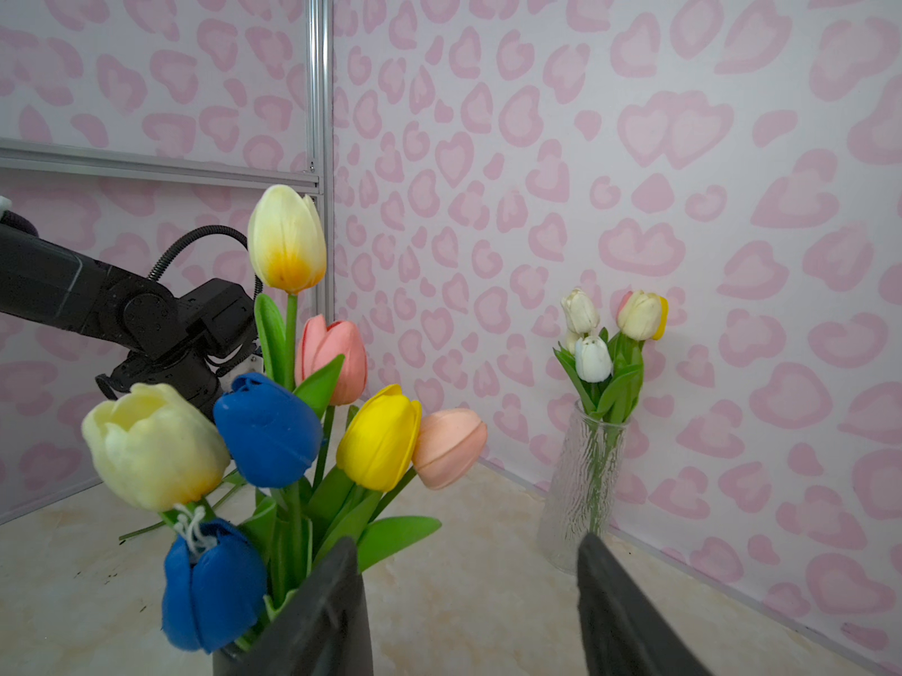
Looking at a transparency of this image from the side where it reads correctly, is the blue tulip at x=271, y=428 to the right or left? left
To move the blue tulip at x=271, y=428 farther from the middle of the picture, which way would it have to go, right or left? left
